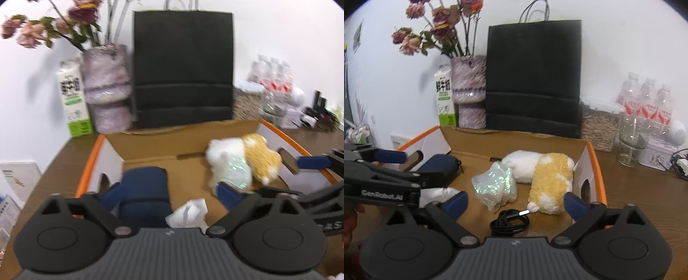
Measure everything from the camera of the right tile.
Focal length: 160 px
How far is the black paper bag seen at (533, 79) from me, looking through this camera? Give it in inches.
roughly 14.2 inches
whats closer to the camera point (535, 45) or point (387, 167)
point (387, 167)
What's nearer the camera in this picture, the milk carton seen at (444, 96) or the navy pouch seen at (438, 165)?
the navy pouch
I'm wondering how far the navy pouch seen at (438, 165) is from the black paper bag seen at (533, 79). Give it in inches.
roughly 11.5 inches
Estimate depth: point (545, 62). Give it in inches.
roughly 13.0 inches
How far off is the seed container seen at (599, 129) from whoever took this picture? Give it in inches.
roughly 14.0 inches
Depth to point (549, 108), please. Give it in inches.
roughly 14.9 inches
